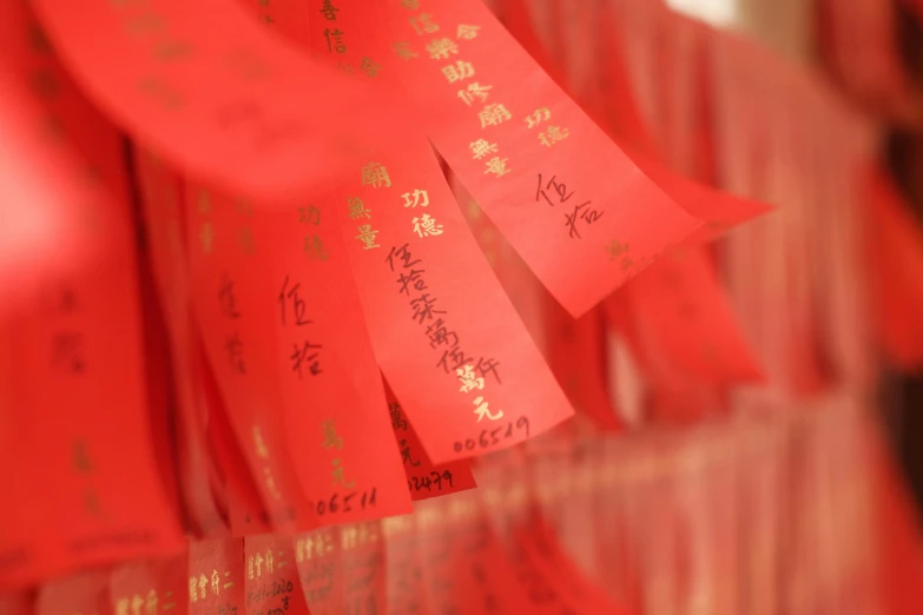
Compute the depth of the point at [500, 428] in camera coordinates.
47.1 centimeters
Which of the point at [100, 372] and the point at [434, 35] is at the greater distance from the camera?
The point at [434, 35]
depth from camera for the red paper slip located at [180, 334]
49.0 centimeters
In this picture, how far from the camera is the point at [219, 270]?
46.4 centimeters
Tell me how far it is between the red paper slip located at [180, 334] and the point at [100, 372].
7.7 centimeters
